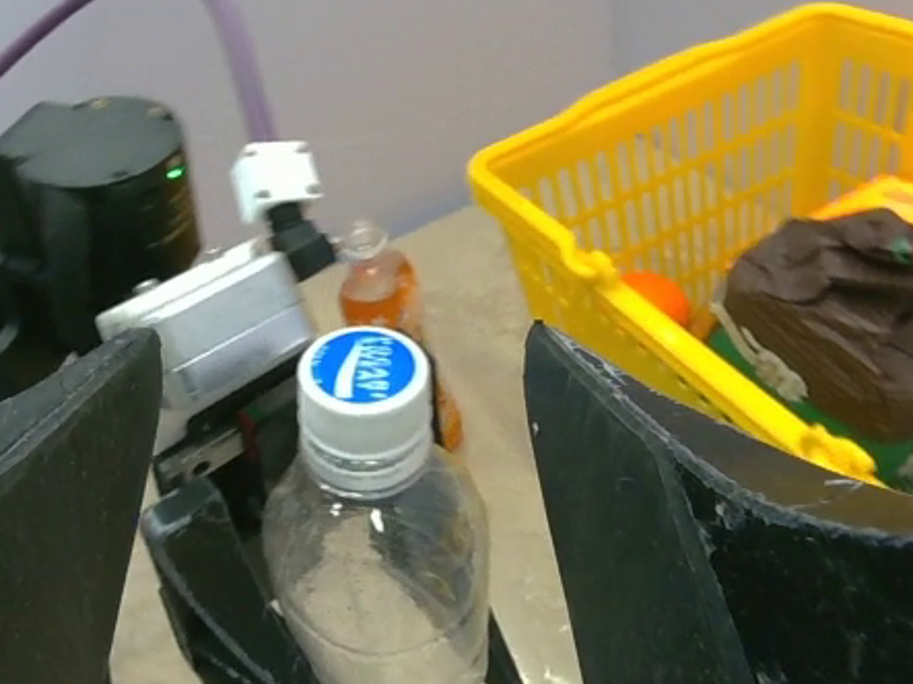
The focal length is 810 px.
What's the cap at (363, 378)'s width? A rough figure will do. ~0.03 metres
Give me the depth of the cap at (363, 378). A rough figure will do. ~0.18 metres
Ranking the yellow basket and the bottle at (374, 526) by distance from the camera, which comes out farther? The yellow basket
